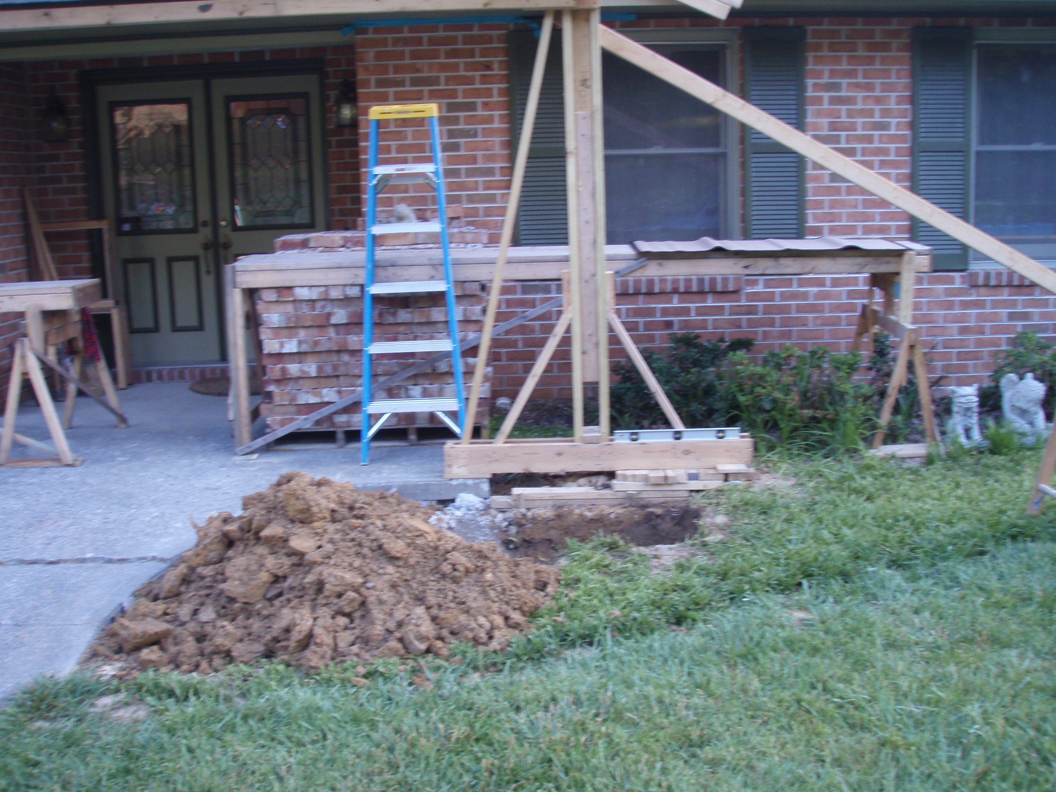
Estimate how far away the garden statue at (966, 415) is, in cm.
549.6
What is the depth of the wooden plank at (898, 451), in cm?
522.7
